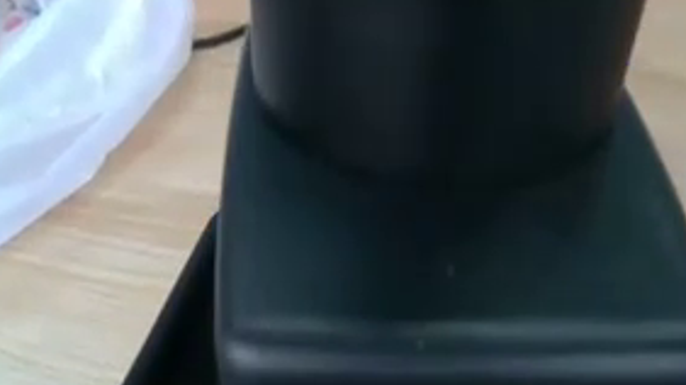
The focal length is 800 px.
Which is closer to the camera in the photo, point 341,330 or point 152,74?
point 341,330

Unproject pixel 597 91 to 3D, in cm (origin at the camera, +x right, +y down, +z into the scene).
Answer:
(2.1, -0.8, 6.8)

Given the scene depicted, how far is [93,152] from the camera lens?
1.209ft

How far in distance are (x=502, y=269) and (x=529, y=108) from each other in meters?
0.01

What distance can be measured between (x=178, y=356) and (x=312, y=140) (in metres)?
0.03

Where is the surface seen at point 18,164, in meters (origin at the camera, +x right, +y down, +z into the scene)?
(-0.140, -0.011, 0.341)

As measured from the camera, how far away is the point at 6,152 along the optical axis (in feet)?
1.10

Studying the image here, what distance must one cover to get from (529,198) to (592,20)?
0.050 ft

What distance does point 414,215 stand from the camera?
6.6 cm

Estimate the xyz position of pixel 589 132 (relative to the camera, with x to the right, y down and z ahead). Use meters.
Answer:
(0.022, -0.005, 0.070)

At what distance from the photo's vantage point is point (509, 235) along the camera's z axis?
6.5cm

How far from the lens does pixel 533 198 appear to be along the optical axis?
68 mm

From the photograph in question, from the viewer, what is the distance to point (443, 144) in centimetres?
6.6

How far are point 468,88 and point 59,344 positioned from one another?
281 millimetres

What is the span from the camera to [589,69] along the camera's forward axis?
0.07 meters

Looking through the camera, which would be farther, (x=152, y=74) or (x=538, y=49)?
(x=152, y=74)

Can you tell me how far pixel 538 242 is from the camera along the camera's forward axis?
64 millimetres

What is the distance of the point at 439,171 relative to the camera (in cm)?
6.7

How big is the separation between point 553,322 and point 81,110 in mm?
337
